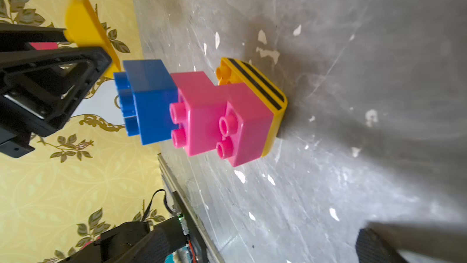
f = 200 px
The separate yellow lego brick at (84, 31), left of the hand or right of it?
left
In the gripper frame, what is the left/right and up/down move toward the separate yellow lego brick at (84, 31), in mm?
left: 140 mm / up: 80 mm
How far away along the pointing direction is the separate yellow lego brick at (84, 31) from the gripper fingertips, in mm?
roughly 108 mm
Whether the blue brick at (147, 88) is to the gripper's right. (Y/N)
N
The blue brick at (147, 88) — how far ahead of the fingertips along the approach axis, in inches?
roughly 1.3 in
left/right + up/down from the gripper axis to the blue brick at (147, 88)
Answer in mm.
left: 56 mm / up: 60 mm
